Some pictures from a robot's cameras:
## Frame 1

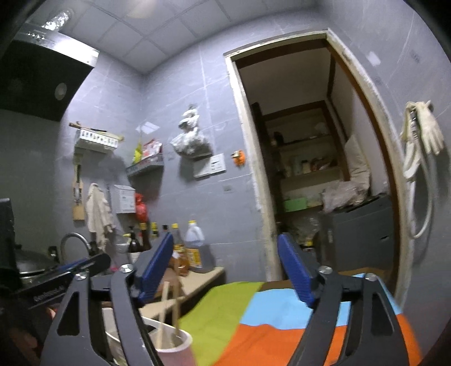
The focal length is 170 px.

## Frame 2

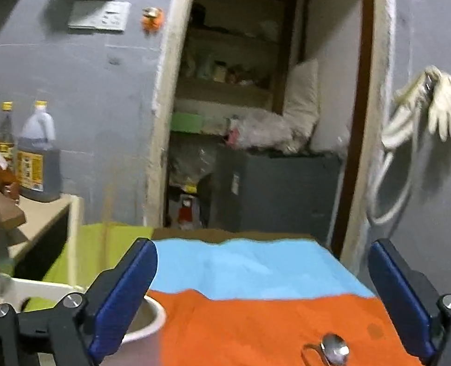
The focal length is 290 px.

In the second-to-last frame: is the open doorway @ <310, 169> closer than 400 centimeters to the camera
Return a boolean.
true
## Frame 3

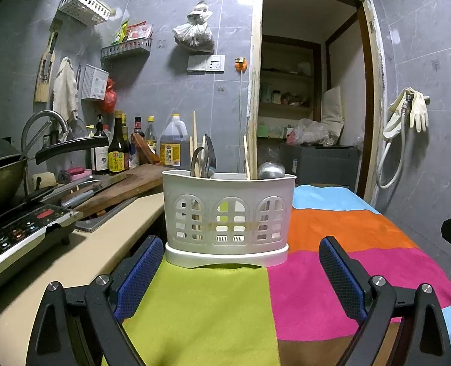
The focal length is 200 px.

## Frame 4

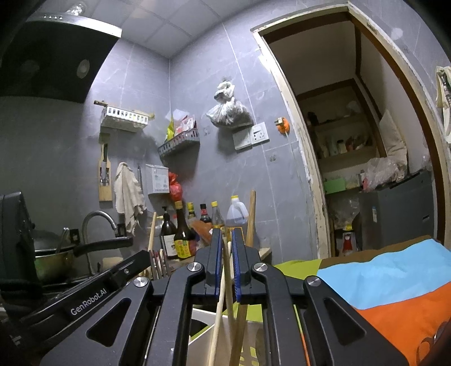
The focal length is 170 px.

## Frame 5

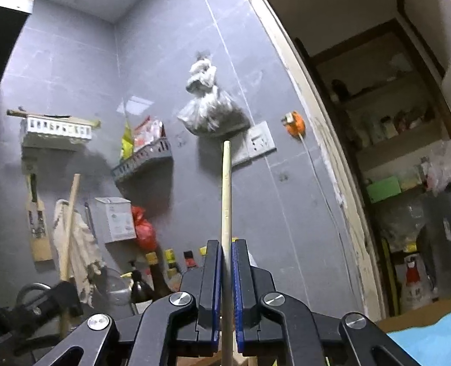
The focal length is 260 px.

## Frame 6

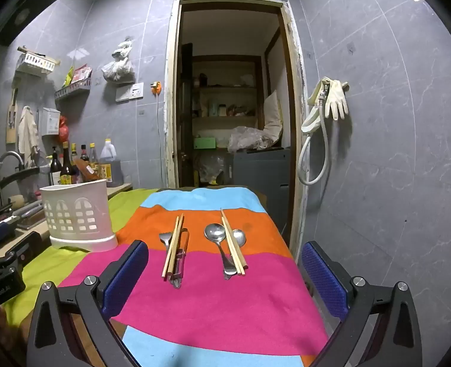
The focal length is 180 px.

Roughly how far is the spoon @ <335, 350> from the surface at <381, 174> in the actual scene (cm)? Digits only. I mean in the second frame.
65.2
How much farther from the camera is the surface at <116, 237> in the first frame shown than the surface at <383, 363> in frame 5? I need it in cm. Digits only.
76.5
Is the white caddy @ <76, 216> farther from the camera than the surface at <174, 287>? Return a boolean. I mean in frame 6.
true
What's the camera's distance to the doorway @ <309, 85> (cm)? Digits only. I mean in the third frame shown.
193.9
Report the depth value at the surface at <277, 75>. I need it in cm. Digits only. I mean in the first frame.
145.9
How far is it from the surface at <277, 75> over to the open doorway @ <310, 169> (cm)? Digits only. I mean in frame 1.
110.6
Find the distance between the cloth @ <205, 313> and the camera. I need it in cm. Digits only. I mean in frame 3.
17.9
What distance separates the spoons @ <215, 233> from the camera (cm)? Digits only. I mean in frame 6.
34.5
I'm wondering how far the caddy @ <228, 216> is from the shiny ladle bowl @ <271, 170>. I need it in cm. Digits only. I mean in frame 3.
10.7
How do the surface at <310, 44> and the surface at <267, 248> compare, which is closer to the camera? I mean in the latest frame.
surface at <267, 248>
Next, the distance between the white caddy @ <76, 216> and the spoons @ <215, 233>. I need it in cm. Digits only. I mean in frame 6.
27.2
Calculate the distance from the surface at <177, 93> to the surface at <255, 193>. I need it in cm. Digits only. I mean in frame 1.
83.5
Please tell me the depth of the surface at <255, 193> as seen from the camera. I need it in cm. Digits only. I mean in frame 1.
76.3
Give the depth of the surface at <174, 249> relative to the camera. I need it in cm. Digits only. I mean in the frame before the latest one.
95.9
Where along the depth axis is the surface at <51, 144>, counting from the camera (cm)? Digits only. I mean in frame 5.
76.1
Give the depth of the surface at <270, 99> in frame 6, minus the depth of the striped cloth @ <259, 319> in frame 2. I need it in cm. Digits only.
130.9
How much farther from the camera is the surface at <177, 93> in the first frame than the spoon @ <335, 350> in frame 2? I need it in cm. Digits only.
74.0
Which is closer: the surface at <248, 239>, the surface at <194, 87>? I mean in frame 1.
surface at <248, 239>
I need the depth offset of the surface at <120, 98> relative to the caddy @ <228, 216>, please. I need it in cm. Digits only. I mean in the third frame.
62.2
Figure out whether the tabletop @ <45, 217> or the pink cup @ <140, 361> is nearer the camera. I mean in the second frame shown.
pink cup
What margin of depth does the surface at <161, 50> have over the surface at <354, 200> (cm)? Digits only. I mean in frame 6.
12.9
